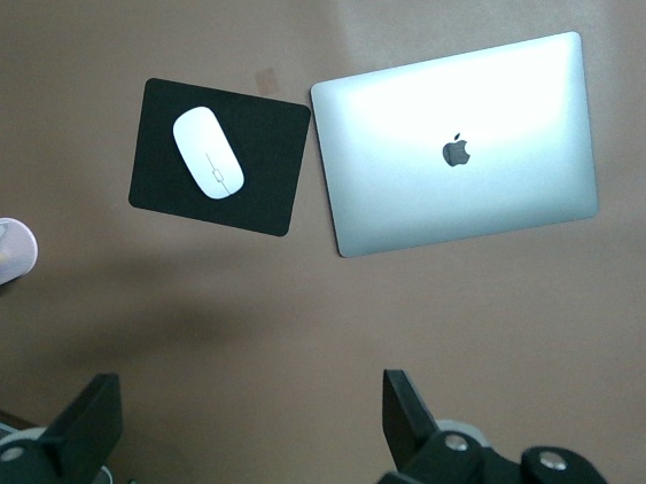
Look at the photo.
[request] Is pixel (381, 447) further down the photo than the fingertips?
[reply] Yes.
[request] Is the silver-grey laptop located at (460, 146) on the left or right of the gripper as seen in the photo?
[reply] Right.
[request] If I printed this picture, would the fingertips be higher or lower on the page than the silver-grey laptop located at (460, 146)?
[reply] Lower.
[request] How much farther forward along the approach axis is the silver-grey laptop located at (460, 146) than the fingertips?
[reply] 35.9 centimetres.
